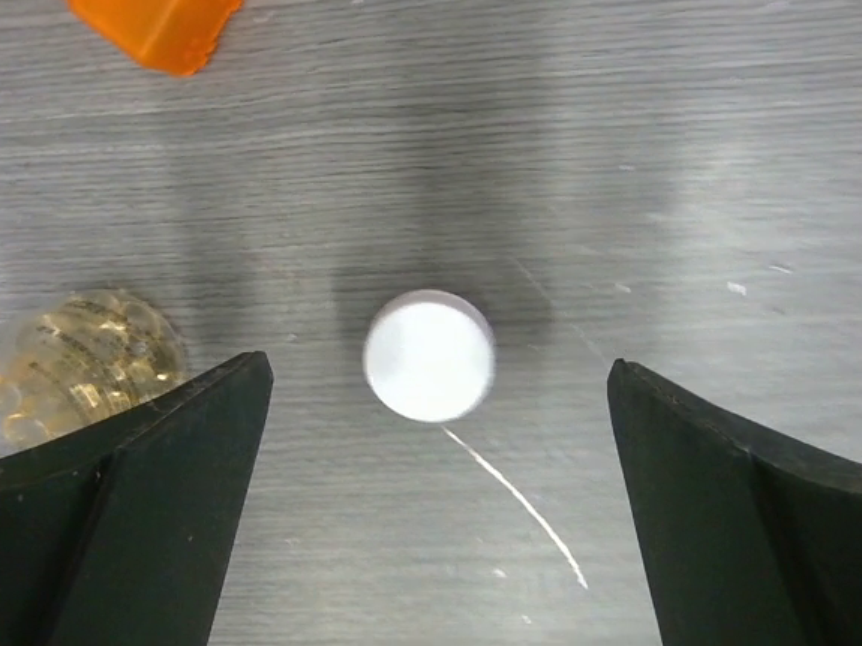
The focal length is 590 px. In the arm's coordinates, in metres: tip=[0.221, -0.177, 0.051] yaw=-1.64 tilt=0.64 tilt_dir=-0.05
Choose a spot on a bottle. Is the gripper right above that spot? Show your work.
Bottle: pixel (71, 366)
Spot straight below the gripper: (438, 339)
Offset right in the picture ≈ -0.098 m
Offset up in the picture ≈ -0.004 m
Picture right, in the arm's axes = (cos(yaw), sin(yaw)) = (cos(-1.64), sin(-1.64)) = (-0.069, -0.998)
Picture up, in the arm's axes = (-sin(yaw), cos(yaw)) = (0.998, -0.069)
Move = offset right × picture right + offset up × picture up = -0.098 × (-0.069, -0.998) + (-0.004) × (0.998, -0.069) = (0.003, 0.098) m
Goal = tip + move = (0.221, -0.177) + (0.003, 0.098) = (0.224, -0.079) m
Length of the move = √(0.003² + 0.098²) = 0.098 m
Lined up (within 0.02 m)? 0.098 ≥ 0.02, so no
